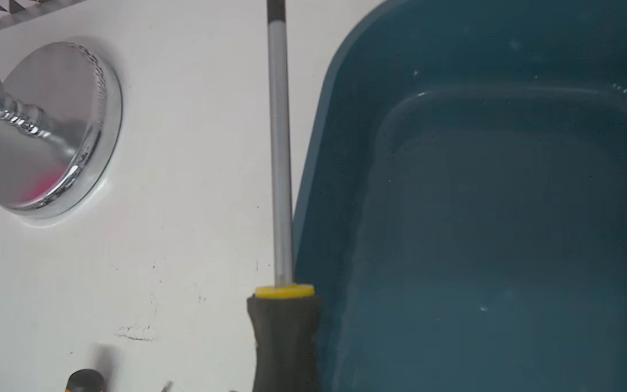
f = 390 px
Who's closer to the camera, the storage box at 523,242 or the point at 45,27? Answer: Between the storage box at 523,242 and the point at 45,27, the lens is nearest to the storage box at 523,242.
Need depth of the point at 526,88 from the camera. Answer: In this image, the depth of the point at 526,88 is roughly 8.7 inches.
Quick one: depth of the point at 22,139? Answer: The point at 22,139 appears at a camera distance of 11.6 inches.
